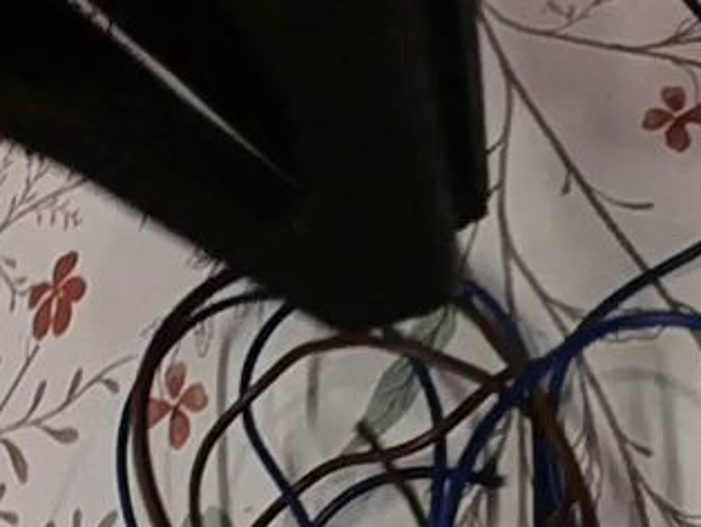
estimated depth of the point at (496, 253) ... 12.3 cm
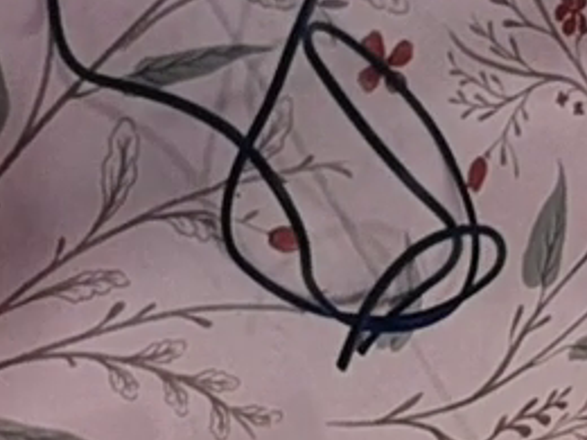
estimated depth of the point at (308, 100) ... 15.3 cm
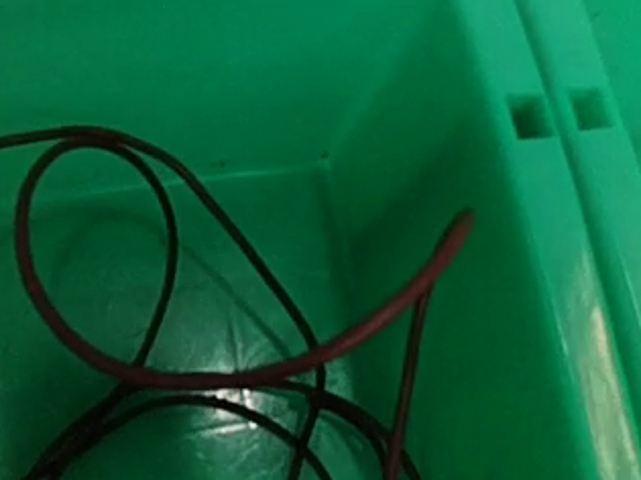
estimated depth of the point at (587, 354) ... 8.2 cm
